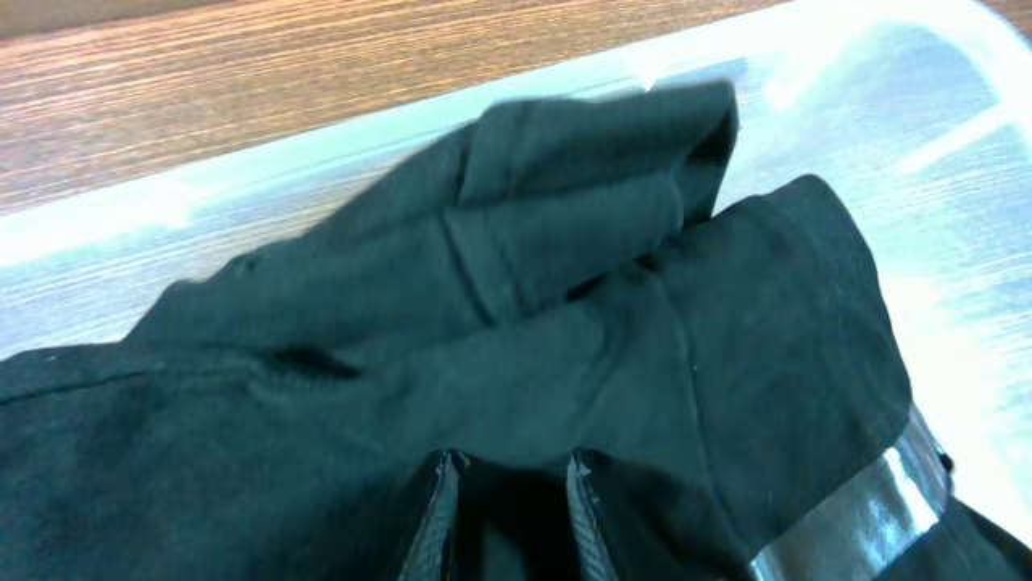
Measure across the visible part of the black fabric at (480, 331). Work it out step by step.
Real size ≈ 29.9 cm
Endpoints: (133, 331), (890, 331)
Size in the image = 890 - 133 = 757 px
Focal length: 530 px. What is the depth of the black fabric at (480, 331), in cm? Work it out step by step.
Distance from the camera = focal length · real size / size in the image = 530 · 29.9 / 757 = 20.9 cm
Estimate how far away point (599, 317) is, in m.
0.212
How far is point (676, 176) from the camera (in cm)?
21.6
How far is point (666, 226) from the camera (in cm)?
21.5
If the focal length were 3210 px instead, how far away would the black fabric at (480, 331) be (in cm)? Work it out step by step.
Distance from the camera = focal length · real size / size in the image = 3210 · 29.9 / 757 = 126.8 cm
